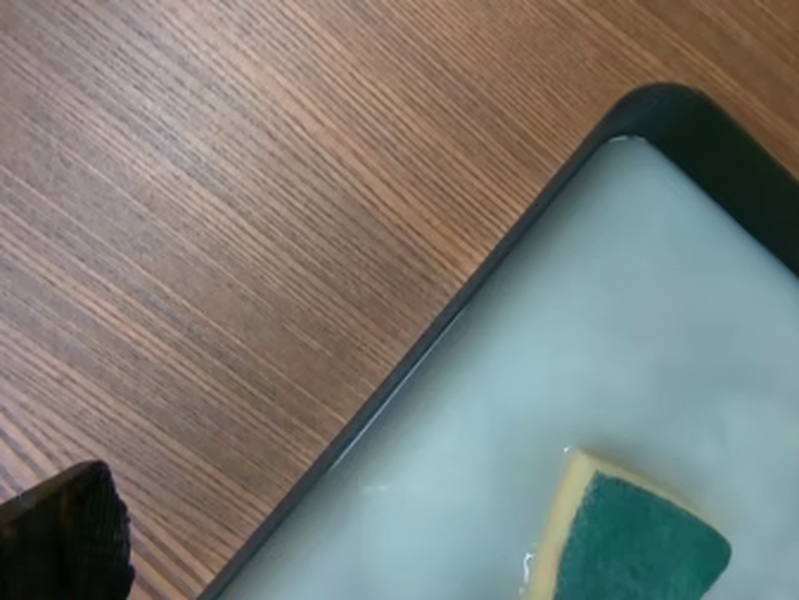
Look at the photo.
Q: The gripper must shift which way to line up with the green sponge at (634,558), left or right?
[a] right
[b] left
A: [a] right
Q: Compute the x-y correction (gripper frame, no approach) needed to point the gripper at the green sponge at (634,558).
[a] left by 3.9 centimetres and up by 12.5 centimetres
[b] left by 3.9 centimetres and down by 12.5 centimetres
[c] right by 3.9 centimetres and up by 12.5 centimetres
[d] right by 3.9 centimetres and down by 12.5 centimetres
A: [d] right by 3.9 centimetres and down by 12.5 centimetres
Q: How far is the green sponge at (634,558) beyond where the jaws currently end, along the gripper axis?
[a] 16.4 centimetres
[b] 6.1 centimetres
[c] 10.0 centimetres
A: [c] 10.0 centimetres
